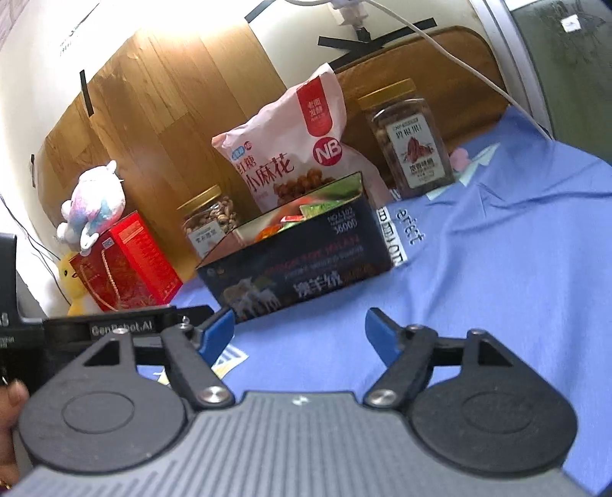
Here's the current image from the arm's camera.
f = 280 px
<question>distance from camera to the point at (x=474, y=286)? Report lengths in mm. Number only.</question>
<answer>180</answer>
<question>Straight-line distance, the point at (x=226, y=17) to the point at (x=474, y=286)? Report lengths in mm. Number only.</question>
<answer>539</answer>
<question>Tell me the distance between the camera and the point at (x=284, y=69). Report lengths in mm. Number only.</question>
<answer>415</answer>
